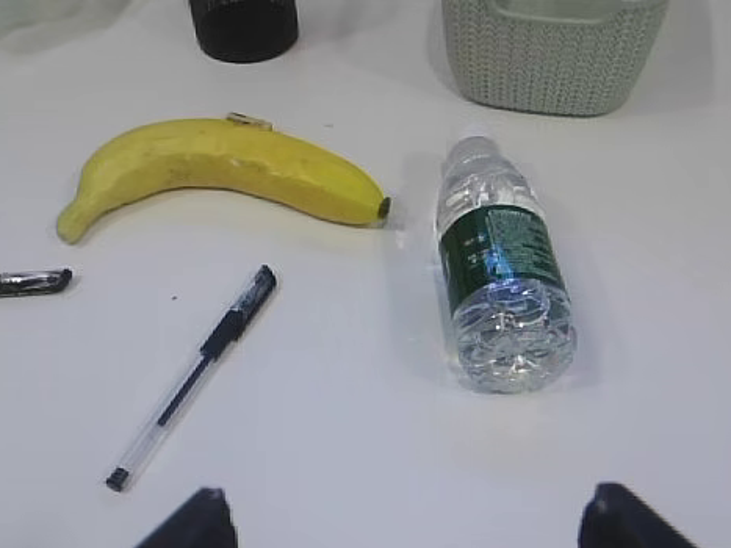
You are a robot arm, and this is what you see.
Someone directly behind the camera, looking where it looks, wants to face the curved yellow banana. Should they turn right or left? Left.
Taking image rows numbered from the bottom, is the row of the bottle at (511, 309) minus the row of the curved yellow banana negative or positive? Negative.
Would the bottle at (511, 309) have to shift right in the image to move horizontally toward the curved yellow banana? No.
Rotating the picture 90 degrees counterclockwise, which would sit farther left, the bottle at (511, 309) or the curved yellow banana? The curved yellow banana.
